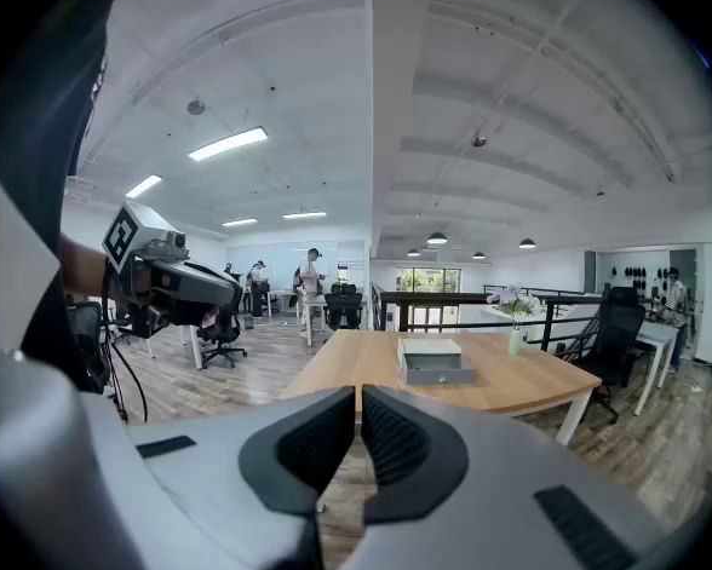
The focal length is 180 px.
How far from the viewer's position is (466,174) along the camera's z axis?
348.1cm

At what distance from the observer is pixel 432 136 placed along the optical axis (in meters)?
2.699

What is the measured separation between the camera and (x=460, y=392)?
1.560 feet

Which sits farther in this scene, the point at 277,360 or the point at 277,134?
the point at 277,134

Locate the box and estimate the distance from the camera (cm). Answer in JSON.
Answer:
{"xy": [436, 358], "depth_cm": 65.7}

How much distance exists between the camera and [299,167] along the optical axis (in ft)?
12.339

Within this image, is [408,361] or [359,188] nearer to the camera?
[408,361]

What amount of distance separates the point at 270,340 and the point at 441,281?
5.938m

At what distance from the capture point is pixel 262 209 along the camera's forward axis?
533.8cm

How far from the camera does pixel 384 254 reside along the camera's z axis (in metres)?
6.644

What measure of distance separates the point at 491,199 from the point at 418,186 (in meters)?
2.134

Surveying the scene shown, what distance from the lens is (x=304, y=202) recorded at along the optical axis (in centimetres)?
525.2

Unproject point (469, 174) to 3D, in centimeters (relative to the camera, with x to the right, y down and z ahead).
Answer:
(257.3, -255.5, 346.1)

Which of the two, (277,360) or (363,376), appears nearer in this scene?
(363,376)

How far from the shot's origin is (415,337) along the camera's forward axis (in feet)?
3.471

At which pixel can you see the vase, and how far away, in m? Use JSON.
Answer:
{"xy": [515, 339], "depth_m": 0.708}

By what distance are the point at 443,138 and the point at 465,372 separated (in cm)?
393.7

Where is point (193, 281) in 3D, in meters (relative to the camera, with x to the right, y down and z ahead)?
(-0.176, -0.006, 0.160)

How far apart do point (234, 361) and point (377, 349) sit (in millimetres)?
2338
